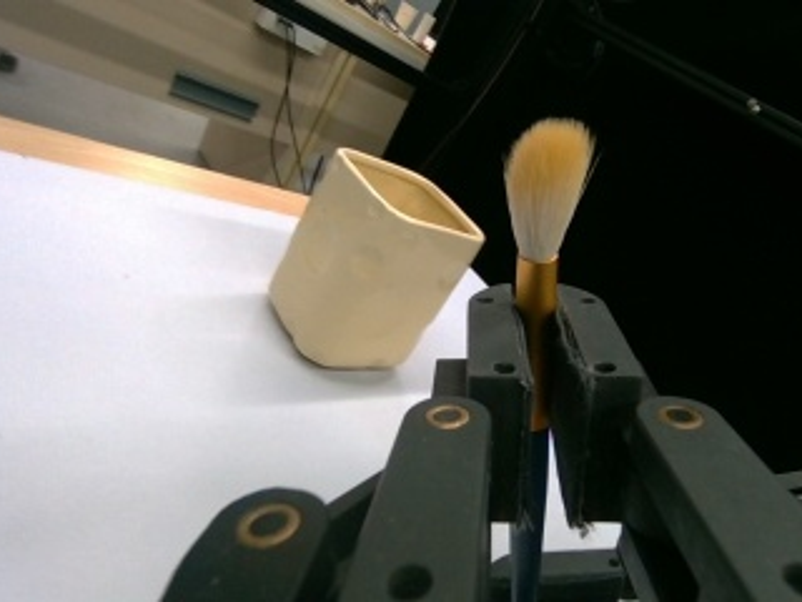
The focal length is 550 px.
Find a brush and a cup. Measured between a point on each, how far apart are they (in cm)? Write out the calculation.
Brush: at (552, 154), depth ≈ 8.5 cm
Cup: at (384, 244), depth ≈ 28.1 cm
Gap in the image plane ≈ 6.0 cm
Depth gap = 28.1 − 8.5 = 19.6 cm
Straight-line distance = √(gap in the image plane² + depth gap²) = √(6.0² + 19.6²) = 20.5 cm
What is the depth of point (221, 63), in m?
1.331
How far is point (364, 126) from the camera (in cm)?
164.7
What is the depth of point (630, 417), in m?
0.080
